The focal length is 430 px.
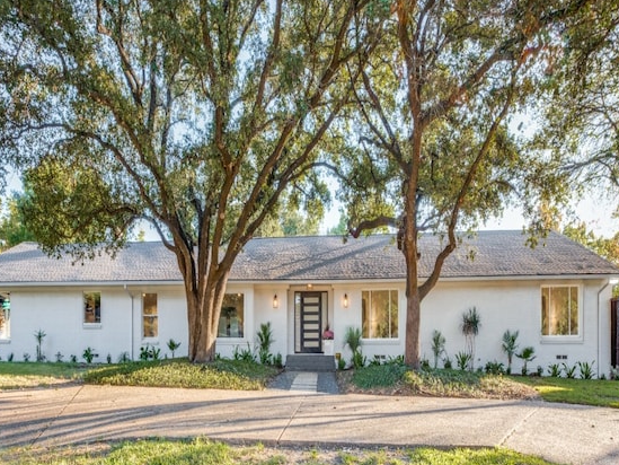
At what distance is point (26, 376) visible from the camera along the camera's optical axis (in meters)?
10.00

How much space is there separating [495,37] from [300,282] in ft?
27.5

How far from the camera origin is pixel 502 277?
1293 cm

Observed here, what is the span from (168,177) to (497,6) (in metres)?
6.62

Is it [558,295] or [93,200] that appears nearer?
[93,200]

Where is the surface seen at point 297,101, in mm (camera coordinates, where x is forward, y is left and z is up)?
(8113, 244, 2473)

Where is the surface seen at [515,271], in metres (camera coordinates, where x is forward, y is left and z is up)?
(13.09, -6.21, -1.19)

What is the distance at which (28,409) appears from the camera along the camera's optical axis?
6960mm

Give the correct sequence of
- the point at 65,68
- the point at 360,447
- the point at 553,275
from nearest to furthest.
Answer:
the point at 360,447
the point at 65,68
the point at 553,275

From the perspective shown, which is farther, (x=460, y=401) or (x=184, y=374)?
(x=184, y=374)

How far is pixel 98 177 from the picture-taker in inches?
408

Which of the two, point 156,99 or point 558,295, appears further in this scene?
point 558,295

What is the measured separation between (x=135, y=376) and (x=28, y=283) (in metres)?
6.77

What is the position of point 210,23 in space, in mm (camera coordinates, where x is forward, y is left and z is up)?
(8536, 1987, 4161)

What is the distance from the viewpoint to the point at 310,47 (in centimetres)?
898

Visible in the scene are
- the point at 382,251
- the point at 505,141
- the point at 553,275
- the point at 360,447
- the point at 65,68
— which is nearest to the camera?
the point at 360,447

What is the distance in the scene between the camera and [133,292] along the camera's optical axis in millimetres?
13835

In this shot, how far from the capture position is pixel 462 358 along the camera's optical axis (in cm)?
1274

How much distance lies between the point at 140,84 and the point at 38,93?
233 centimetres

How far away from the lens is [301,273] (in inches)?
538

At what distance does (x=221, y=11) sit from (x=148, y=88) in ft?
11.4

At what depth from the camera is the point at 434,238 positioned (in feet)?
55.0

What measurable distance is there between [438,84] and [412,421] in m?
6.00
